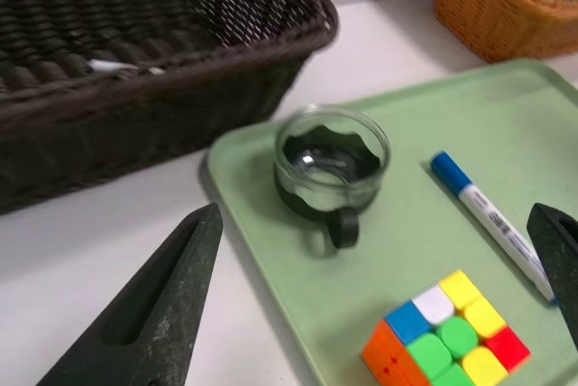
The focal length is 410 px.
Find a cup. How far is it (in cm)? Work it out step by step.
Position in the image: (331, 163)
Endpoints: (304, 218), (350, 110)
Span in pixels = √((350 − 304)² + (218 − 110)²) = 117 px
Physical span ≈ 8.6 cm
Distance from the camera = focal length × physical span / span in pixels = 410 × 8.6 / 117 = 30.1 cm
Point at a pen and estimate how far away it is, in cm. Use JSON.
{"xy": [507, 237], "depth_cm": 29.4}
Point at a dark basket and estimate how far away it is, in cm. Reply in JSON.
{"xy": [48, 126], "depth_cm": 20.3}
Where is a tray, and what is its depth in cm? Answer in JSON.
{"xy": [541, 148], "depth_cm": 37.6}
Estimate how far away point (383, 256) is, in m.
0.29
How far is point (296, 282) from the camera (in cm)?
26.5
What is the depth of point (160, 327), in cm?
7.6
